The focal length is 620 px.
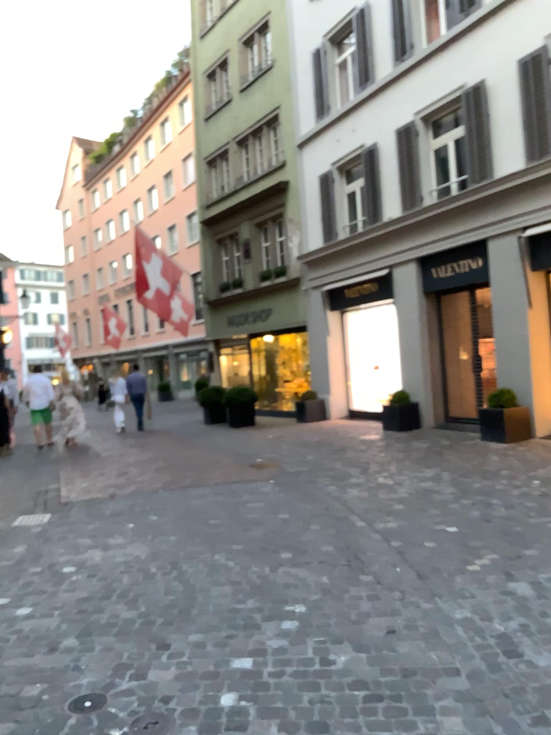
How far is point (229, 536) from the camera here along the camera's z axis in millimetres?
4855

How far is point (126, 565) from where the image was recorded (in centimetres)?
427

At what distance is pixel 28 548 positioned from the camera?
478 centimetres

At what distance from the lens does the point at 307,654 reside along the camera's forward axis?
2.86m

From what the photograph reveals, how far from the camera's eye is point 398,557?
417 cm

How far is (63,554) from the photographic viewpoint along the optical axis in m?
4.59

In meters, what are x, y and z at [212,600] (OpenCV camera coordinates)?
(-0.36, 1.39, 3.57)

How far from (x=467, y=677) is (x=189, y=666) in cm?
121

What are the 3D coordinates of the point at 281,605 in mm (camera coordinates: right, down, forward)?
(39, 1365, 3432)

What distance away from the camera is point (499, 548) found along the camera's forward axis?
4.20 meters

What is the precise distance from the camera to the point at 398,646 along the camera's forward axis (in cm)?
290

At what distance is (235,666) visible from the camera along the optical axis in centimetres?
278

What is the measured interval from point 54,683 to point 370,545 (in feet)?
7.87

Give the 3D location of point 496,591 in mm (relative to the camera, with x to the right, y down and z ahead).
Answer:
(1245, 1299, 3469)
